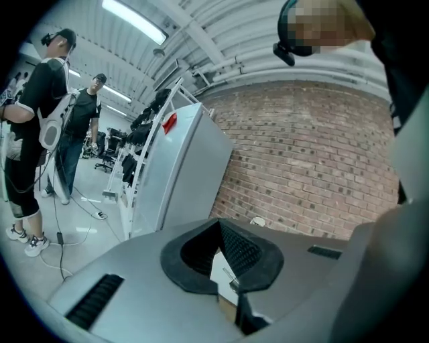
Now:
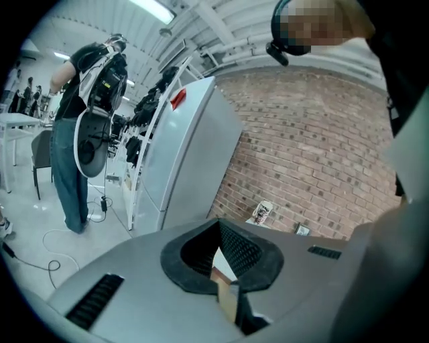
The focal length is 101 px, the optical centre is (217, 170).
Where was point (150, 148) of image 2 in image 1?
[145, 168]
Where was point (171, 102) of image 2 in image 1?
[163, 126]
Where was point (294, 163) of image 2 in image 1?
[284, 178]
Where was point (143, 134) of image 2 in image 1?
[139, 154]
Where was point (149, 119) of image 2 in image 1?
[143, 141]
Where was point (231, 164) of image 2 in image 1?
[224, 182]
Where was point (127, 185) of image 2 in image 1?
[123, 203]
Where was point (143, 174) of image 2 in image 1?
[139, 193]
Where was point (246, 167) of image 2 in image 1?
[238, 185]
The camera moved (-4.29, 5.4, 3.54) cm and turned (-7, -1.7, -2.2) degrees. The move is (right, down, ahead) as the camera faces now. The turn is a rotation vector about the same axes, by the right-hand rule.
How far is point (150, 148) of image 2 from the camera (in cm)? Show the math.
Same point in image 1: (145, 168)
Lens distortion: too large to triangulate
Depth ≈ 73.7 cm
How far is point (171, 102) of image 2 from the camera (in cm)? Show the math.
Same point in image 1: (163, 126)
Lens distortion: too large to triangulate
Depth ≈ 59.3 cm
